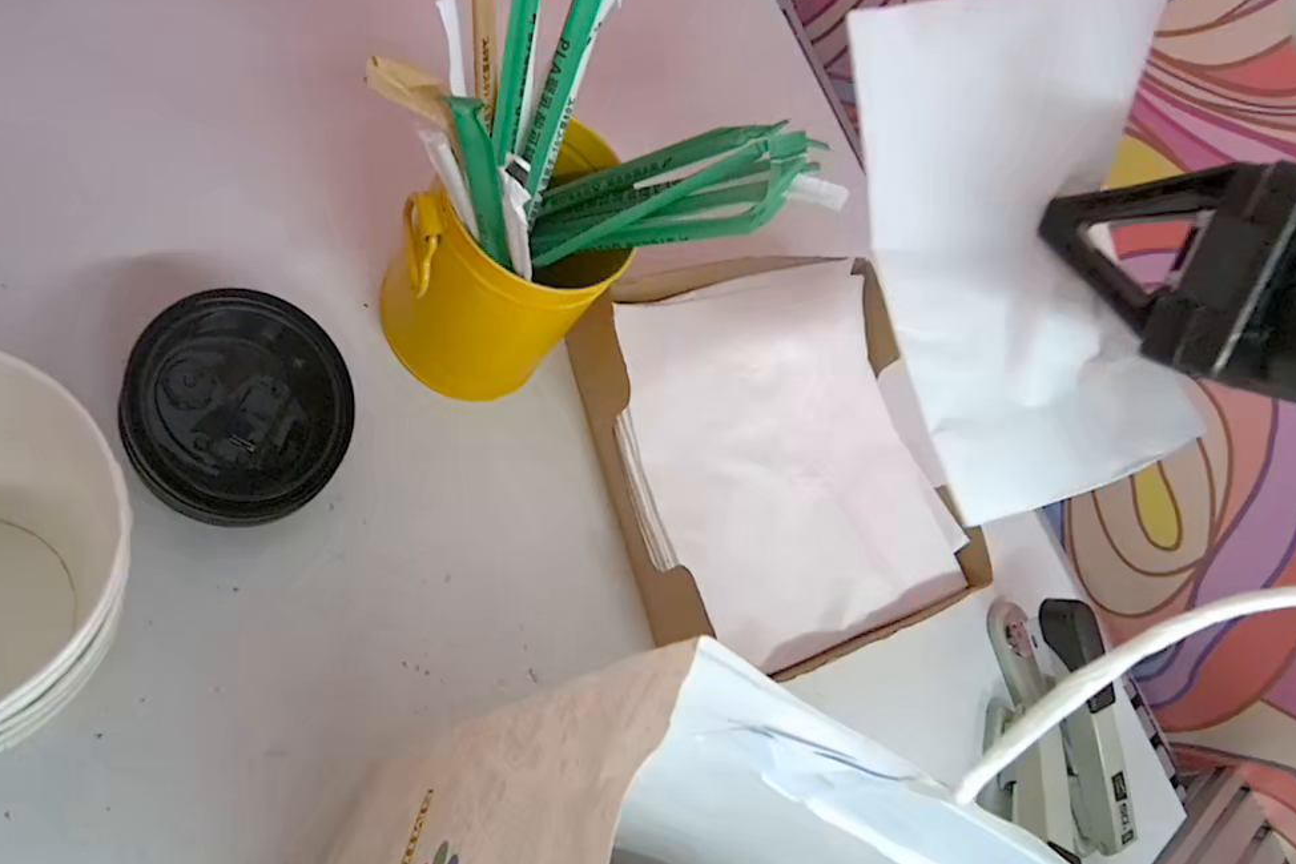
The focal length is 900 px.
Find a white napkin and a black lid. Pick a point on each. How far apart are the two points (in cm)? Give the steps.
White napkin: pixel (998, 80), depth ≈ 37.1 cm
Black lid: pixel (236, 408), depth ≈ 38.6 cm
Gap across the image ≈ 34.7 cm
Depth gap = 38.6 - 37.1 = 1.5 cm
Straight-line distance = sqrt(gap across the image^2 + depth gap^2) = sqrt(34.7^2 + 1.5^2) = 34.7 cm
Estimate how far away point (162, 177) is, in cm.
43.4
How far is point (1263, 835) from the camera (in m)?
0.673
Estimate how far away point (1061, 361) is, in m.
0.375
